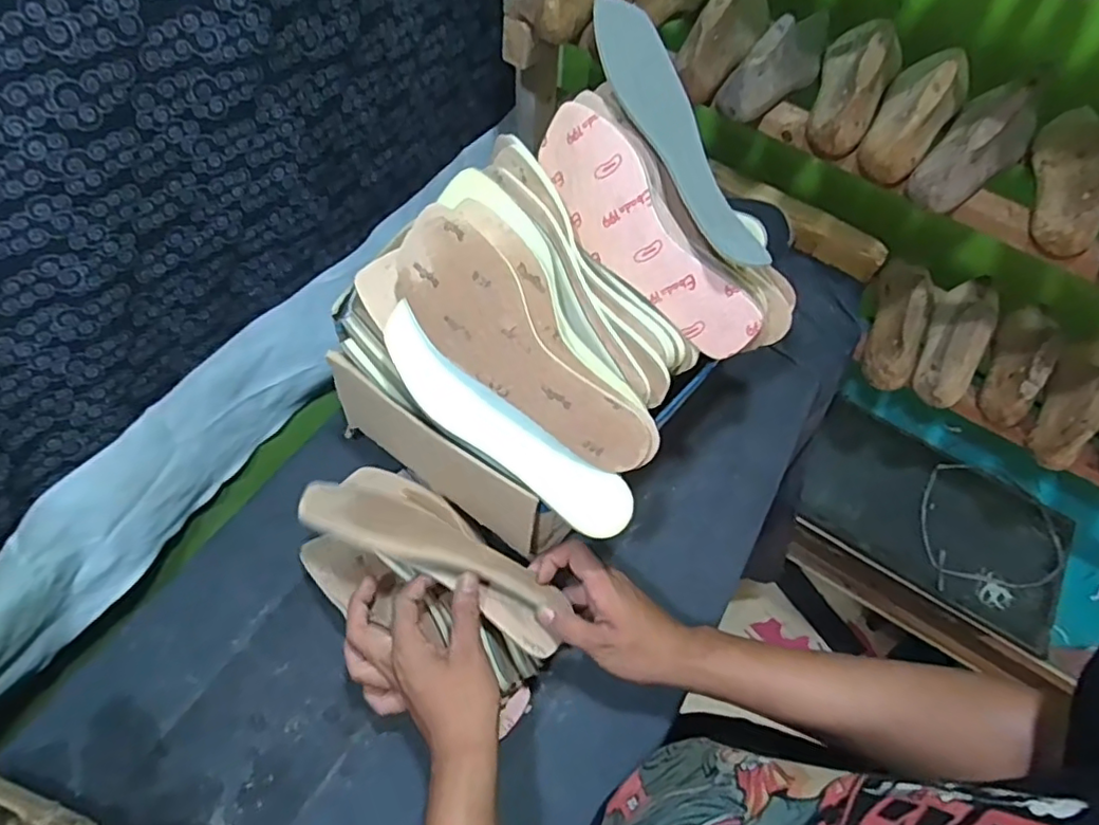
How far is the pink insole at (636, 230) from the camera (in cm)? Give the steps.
Endpoints: (561, 105), (737, 354)
Physical span ≈ 24.7 cm
Span in pixels = √((737 - 561)² + (354 - 105)²) = 305 px
Focal length ≈ 630 px
Depth = focal length · physical span / span in pixels = 630 · 24.7 / 305 = 51.0 cm
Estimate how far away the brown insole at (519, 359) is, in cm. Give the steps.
Endpoints: (426, 207), (625, 471)
Physical span ≈ 24.5 cm
Span in pixels = √((625 - 426)² + (471 - 207)²) = 331 px
Depth = focal length · physical span / span in pixels = 630 · 24.5 / 331 = 46.6 cm
